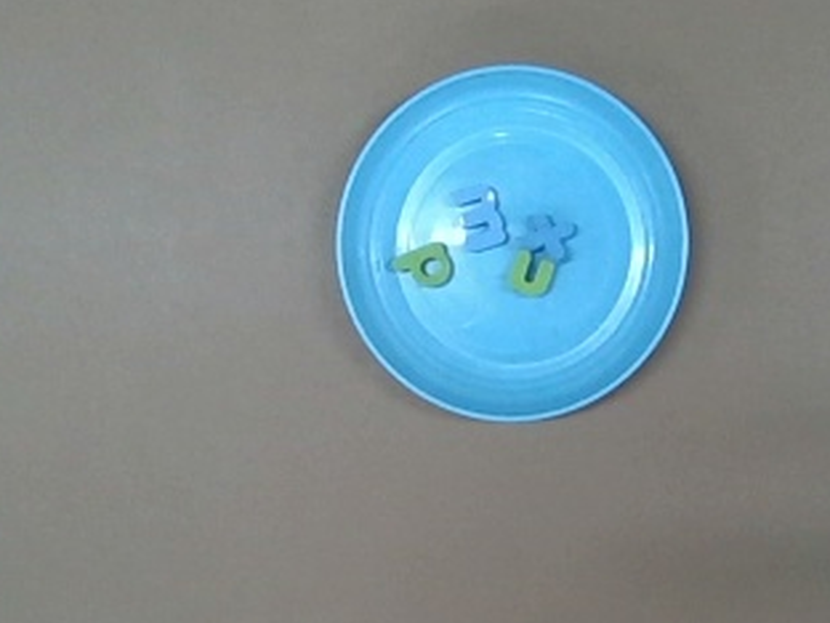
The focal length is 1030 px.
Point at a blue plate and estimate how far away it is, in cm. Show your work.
Pixel: (610, 320)
Opposite edges: (336, 243), (690, 243)
Apparent size = 690 - 336 = 354 px
True size ~ 20.2 cm
Depth = focal length * true size / apparent size = 1030 * 20.2 / 354 = 58.8 cm
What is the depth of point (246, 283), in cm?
62.1
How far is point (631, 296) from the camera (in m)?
0.597
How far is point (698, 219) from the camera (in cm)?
60.1
